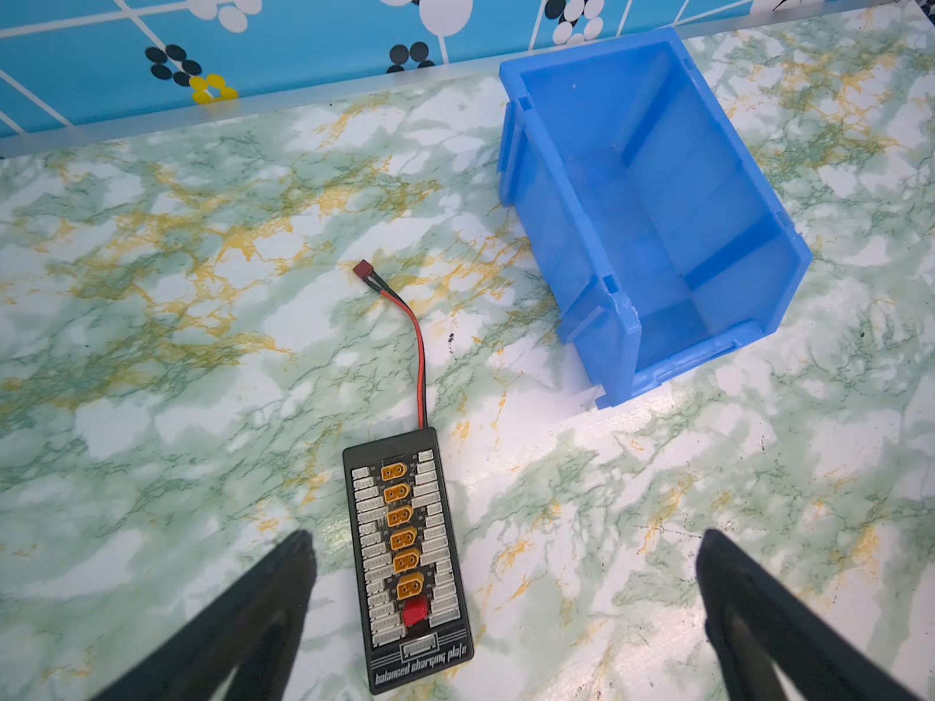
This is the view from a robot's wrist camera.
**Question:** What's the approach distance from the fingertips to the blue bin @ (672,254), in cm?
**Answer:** Approximately 31 centimeters.

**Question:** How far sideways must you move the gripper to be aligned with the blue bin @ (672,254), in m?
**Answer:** Right 0.17 meters.

